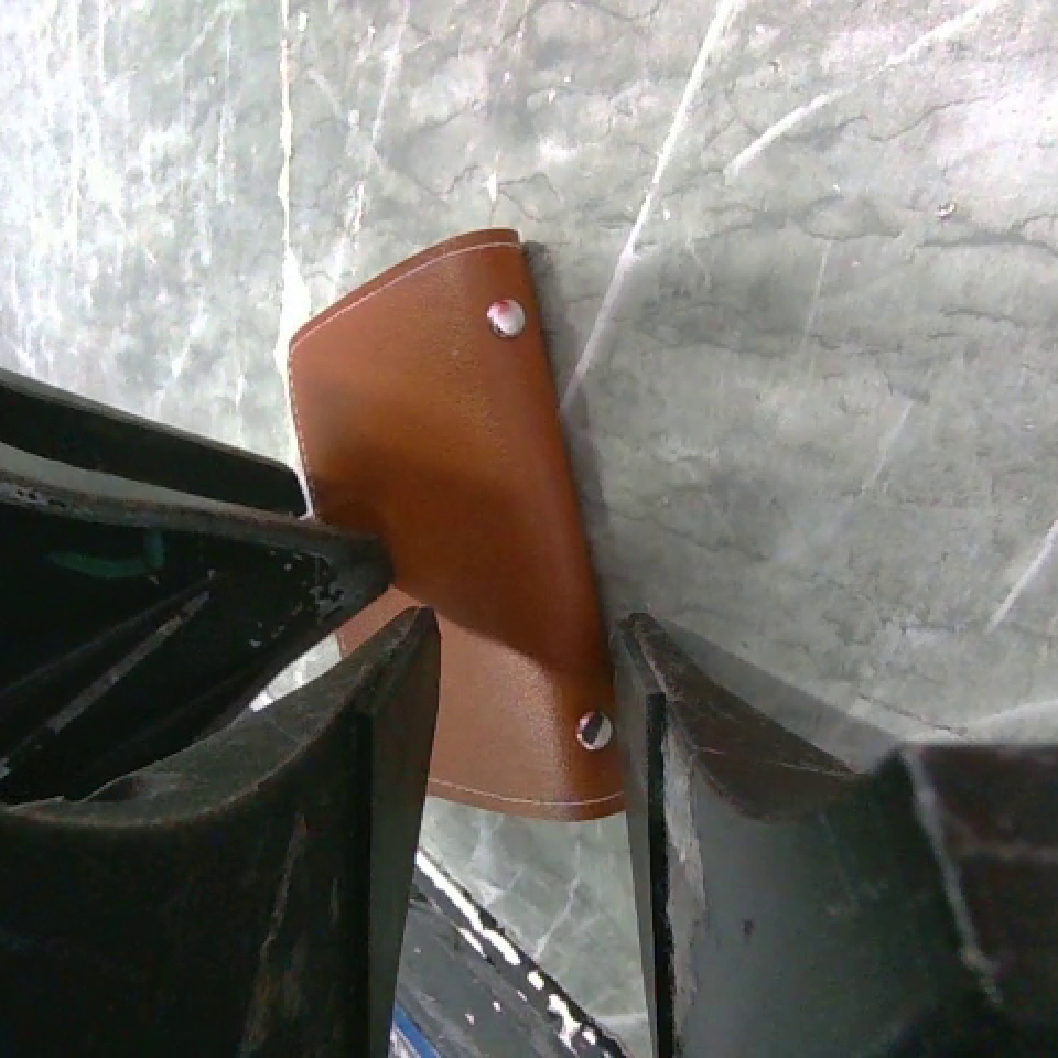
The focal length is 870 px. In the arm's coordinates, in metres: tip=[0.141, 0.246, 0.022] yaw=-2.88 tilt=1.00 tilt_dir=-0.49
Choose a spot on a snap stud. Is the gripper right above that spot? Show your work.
Snap stud: pixel (594, 730)
Going straight down, the gripper lands at: (557, 616)
Gap right in the image ≈ 0.007 m
Gap up in the image ≈ -0.021 m
Image right, in the arm's axes = (cos(yaw), sin(yaw)) = (cos(-2.88), sin(-2.88)) = (-0.966, -0.259)
Image up, in the arm's axes = (-sin(yaw), cos(yaw)) = (0.259, -0.966)
Move = gap right × image right + gap up × image up = 0.007 × (-0.966, -0.259) + (-0.021) × (0.259, -0.966) = (-0.012, 0.018) m
Target = tip + move = (0.141, 0.246) + (-0.012, 0.018) = (0.129, 0.264) m
Length of the move = √((-0.012)² + 0.018²) = 0.022 m
Lined up (within 0.02 m)? 0.022 ≥ 0.02, so no
